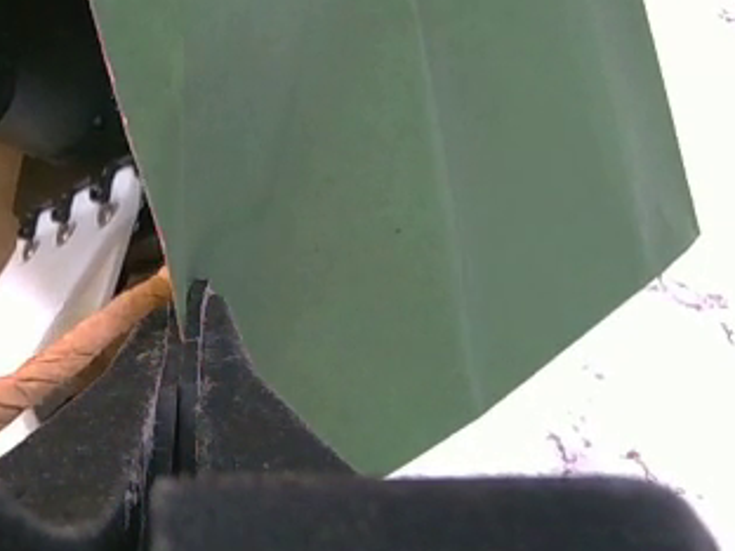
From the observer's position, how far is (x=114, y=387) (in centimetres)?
10.2

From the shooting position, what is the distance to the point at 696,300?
0.421m

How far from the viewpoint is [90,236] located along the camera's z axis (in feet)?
0.652

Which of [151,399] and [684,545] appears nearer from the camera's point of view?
[684,545]

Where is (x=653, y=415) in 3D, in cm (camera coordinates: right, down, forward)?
(12.1, 5.9, 42.5)

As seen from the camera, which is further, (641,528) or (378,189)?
(378,189)

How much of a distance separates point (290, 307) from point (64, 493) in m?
0.099

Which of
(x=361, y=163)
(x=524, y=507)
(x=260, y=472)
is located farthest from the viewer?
(x=361, y=163)

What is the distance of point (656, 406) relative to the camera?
425 mm

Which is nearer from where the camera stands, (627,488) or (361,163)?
(627,488)

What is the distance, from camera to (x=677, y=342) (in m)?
0.422

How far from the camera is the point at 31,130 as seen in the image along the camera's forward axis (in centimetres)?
18.7

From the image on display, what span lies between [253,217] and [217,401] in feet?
0.223

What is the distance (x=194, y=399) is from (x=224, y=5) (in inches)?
3.19

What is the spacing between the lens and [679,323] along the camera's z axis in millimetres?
422

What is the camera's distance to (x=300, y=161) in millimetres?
173

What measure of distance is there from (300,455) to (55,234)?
0.144 metres

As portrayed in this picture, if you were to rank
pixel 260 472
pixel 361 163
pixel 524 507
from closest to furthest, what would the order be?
pixel 524 507, pixel 260 472, pixel 361 163

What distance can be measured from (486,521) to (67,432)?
2.49 inches

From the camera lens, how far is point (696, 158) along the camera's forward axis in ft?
1.366

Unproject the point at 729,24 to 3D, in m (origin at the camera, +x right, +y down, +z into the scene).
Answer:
(0.153, -0.108, 0.411)

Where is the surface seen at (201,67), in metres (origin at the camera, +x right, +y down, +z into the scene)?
(-0.028, -0.035, 0.150)
